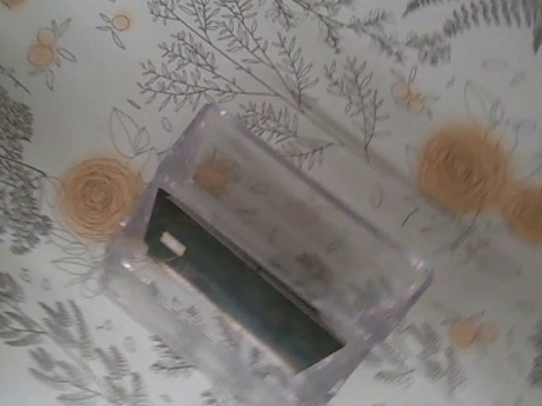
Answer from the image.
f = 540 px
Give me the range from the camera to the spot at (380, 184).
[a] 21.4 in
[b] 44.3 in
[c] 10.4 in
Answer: c
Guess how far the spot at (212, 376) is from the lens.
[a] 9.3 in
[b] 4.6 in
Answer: a
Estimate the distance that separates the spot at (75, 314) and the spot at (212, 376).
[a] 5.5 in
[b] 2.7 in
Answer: b
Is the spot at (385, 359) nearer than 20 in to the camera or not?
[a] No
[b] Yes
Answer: b
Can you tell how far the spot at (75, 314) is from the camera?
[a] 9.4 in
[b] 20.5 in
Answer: a
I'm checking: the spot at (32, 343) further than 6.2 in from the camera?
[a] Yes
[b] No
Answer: a
